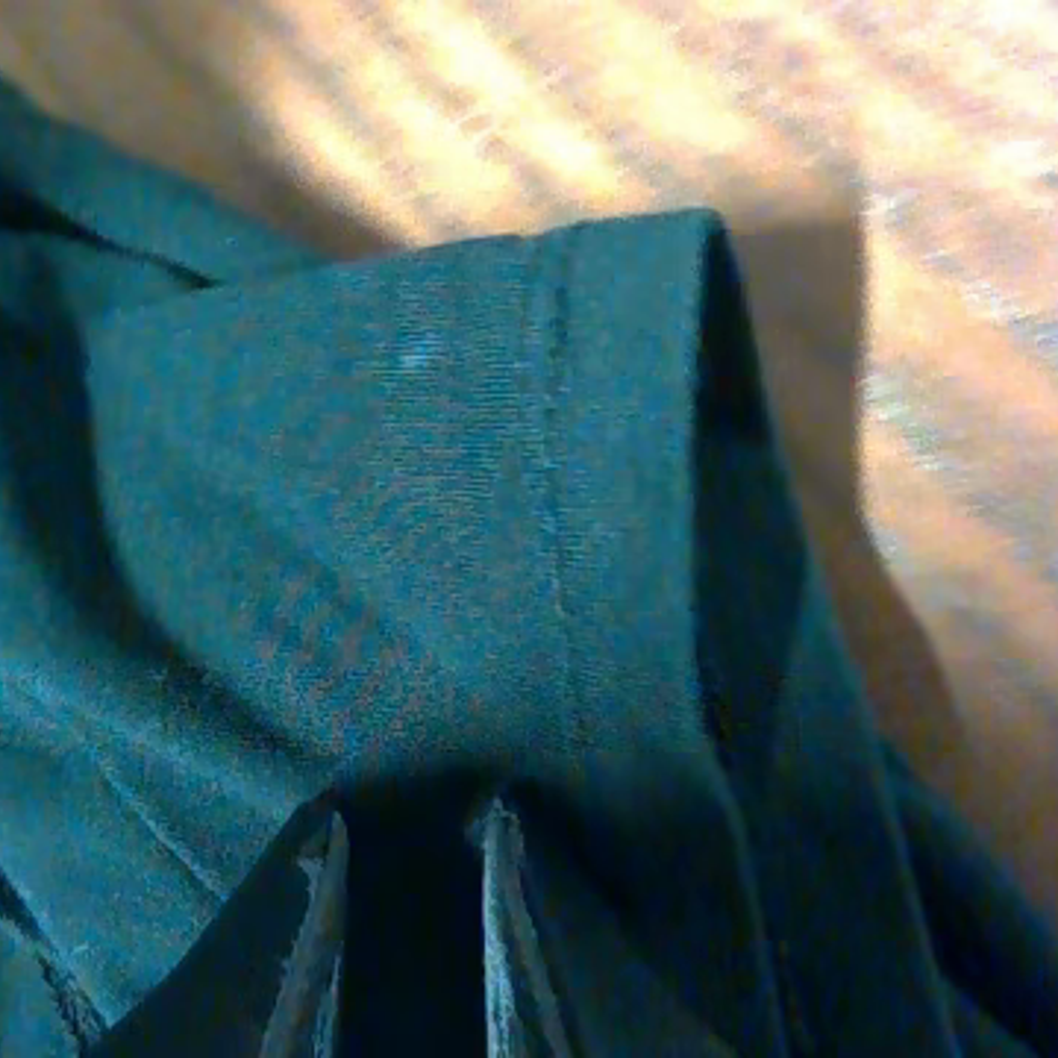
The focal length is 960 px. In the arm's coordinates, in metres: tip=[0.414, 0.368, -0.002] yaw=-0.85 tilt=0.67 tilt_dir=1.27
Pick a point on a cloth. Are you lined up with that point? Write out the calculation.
Cloth: at (298, 730)
Going straight down, the gripper lands at: (415, 874)
Error right in the image: about -0.011 m
Error up in the image: about 0.013 m
Image right, in the arm's axes = (cos(yaw), sin(yaw)) = (cos(-0.85), sin(-0.85)) = (0.660, -0.751)
Image up, in the arm's axes = (-sin(yaw), cos(yaw)) = (0.751, 0.660)
Move = error right * image right + error up * image up = -0.011 * (0.660, -0.751) + 0.013 * (0.751, 0.660) = (0.003, 0.017) m
Target = tip + move = (0.414, 0.368) + (0.003, 0.017) = (0.417, 0.385) m
Length of the move = sqrt(0.003^2 + 0.017^2) = 0.017 m
Lined up (within 0.02 m)? 0.017 < 0.02, so yes
